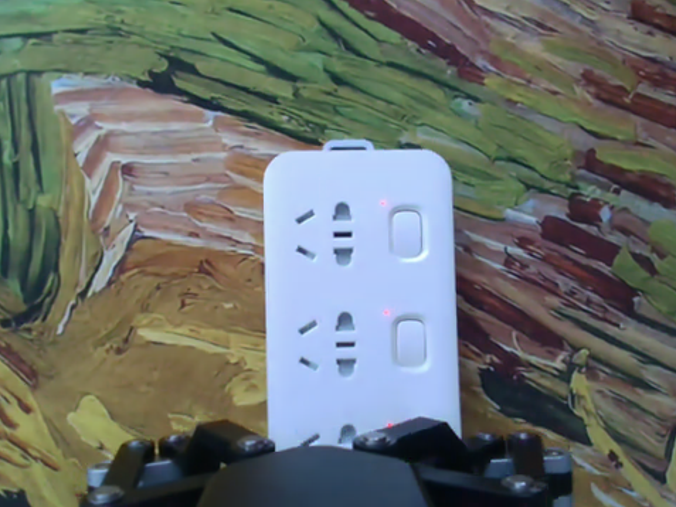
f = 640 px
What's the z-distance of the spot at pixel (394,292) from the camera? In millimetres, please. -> The photo places the spot at pixel (394,292) at a depth of 244 mm.
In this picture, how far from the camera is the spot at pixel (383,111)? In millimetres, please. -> In this image, the depth of the spot at pixel (383,111) is roughly 275 mm.
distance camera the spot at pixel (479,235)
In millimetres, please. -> The spot at pixel (479,235) lies at roughly 276 mm from the camera.
